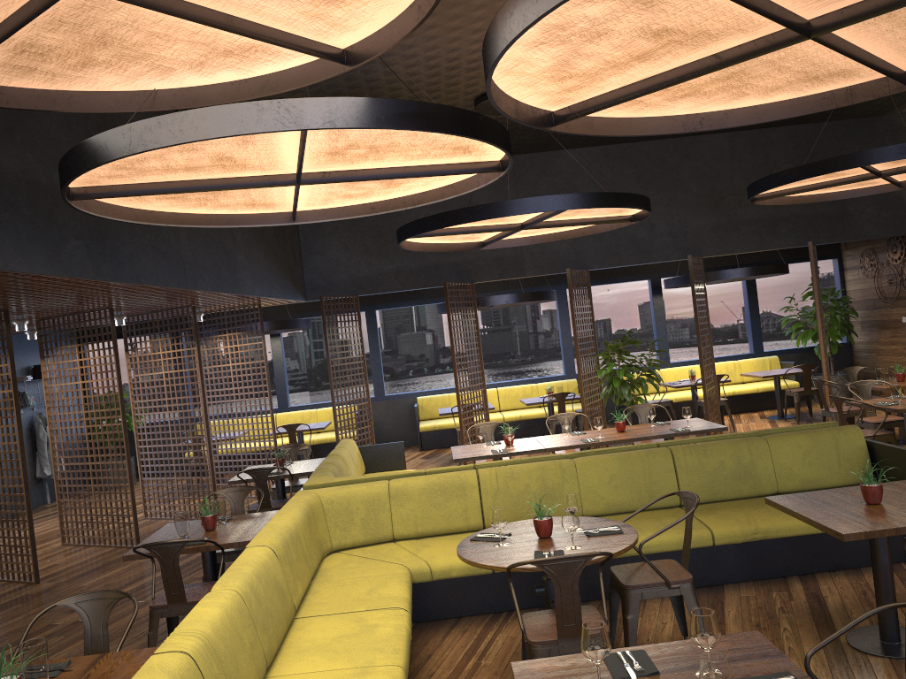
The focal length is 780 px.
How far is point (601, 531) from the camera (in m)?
4.393
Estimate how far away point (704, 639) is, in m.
2.495
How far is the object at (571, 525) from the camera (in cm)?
415.8
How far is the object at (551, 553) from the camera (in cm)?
405.6
